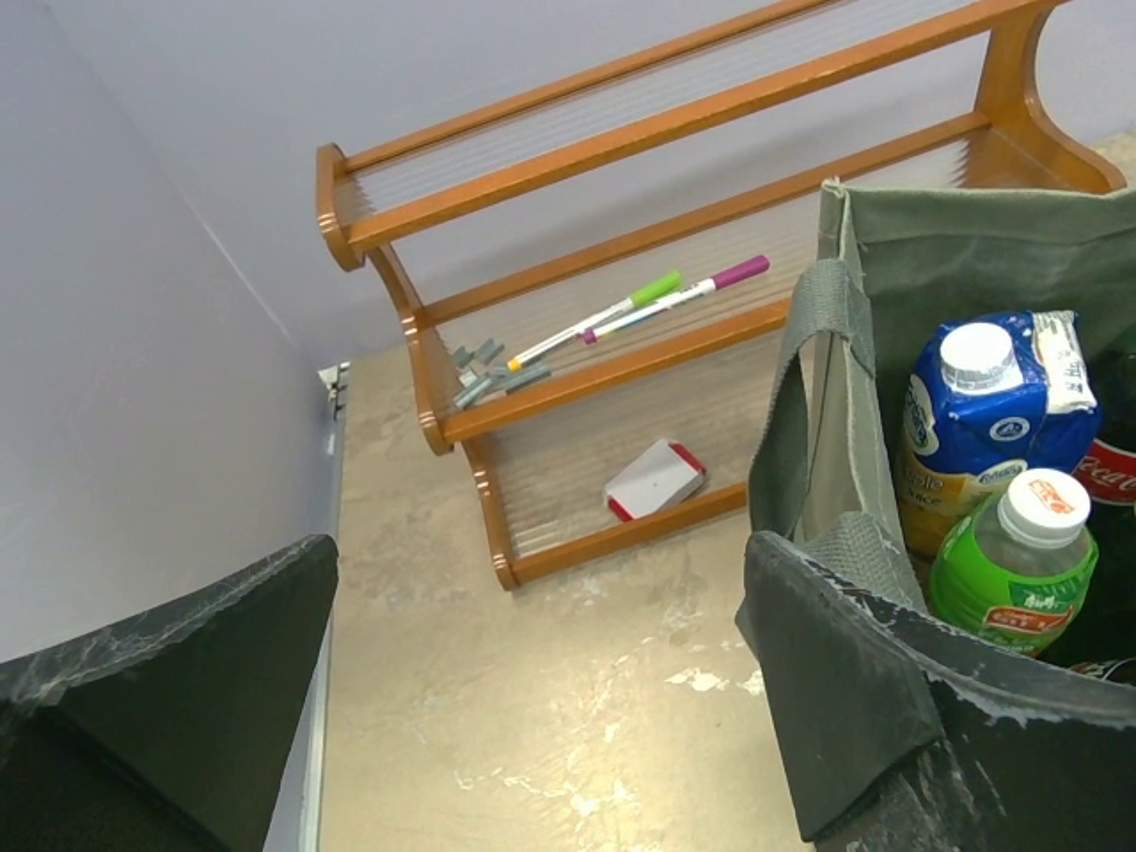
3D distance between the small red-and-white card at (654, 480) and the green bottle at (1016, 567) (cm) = 30.2
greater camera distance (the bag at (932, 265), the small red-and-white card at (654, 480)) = small red-and-white card
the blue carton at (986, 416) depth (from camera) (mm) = 304
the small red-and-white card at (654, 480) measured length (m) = 0.081
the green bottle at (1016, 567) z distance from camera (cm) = 29.6
